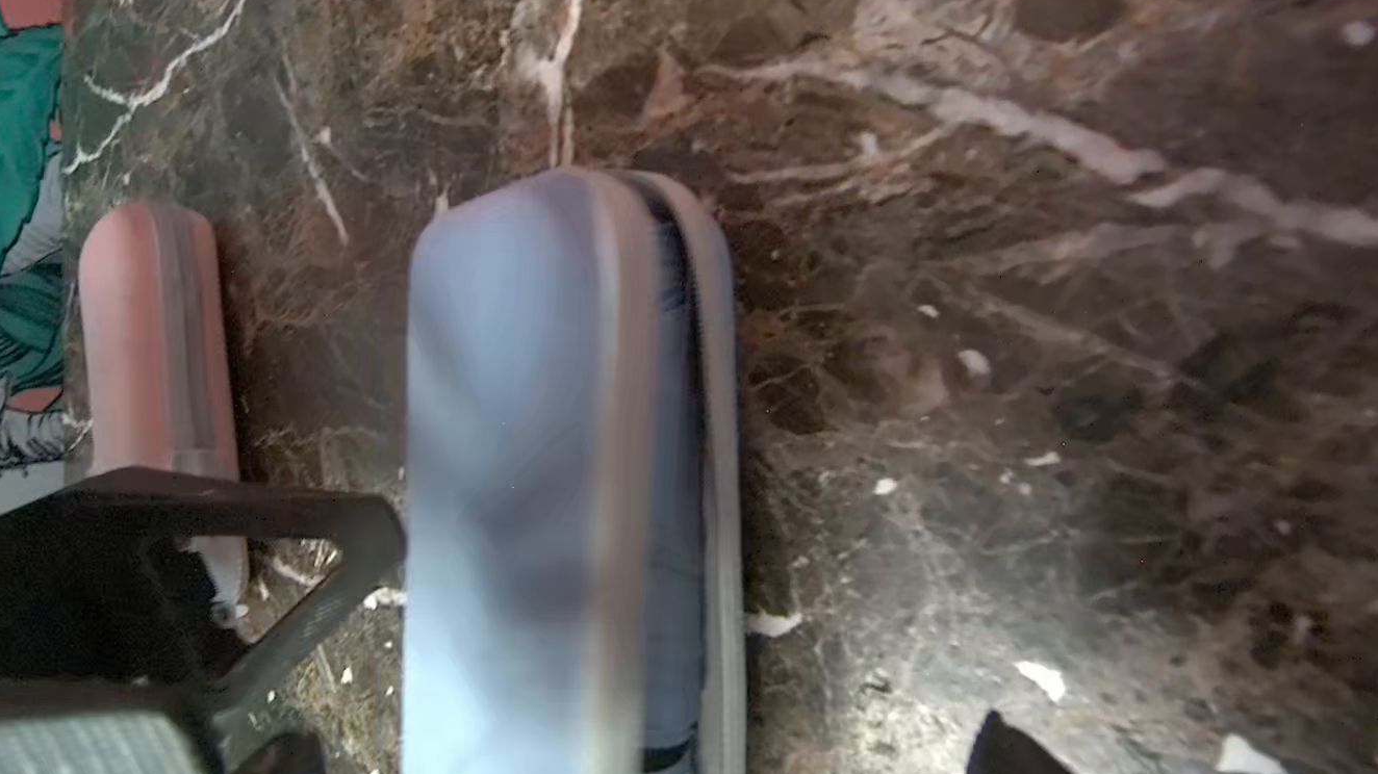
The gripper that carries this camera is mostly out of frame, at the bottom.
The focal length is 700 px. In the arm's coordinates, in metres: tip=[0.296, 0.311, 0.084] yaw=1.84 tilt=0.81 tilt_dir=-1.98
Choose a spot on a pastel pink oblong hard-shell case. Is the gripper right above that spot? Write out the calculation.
Pastel pink oblong hard-shell case: pixel (151, 305)
Spot straight below the gripper: (849, 621)
Offset right in the image ≈ -0.288 m
Offset up in the image ≈ 0.074 m
Image right, in the arm's axes = (cos(yaw), sin(yaw)) = (cos(1.84), sin(1.84)) = (-0.266, 0.964)
Image up, in the arm's axes = (-sin(yaw), cos(yaw)) = (-0.964, -0.266)
Move = offset right × image right + offset up × image up = -0.288 × (-0.266, 0.964) + 0.074 × (-0.964, -0.266) = (0.005, -0.297) m
New position = tip + move = (0.296, 0.311) + (0.005, -0.297) = (0.301, 0.014) m
Distance to move = √(0.005² + (-0.297)²) = 0.297 m
Lined up (within 0.02 m)? 0.297 ≥ 0.02, so no
